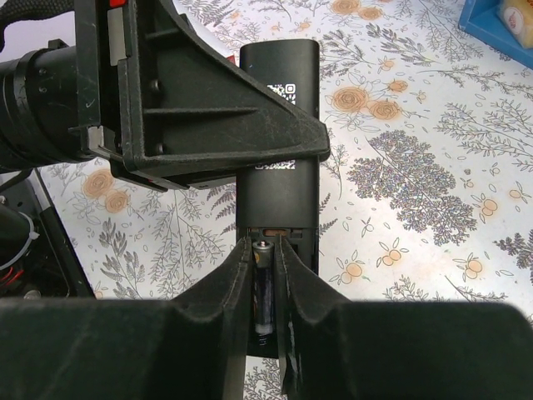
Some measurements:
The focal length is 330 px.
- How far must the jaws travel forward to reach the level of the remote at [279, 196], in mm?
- 16 millimeters more.
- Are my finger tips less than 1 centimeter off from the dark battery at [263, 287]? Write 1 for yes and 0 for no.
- 0
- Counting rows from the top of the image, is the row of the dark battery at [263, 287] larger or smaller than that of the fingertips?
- The row number is larger for the dark battery at [263, 287].
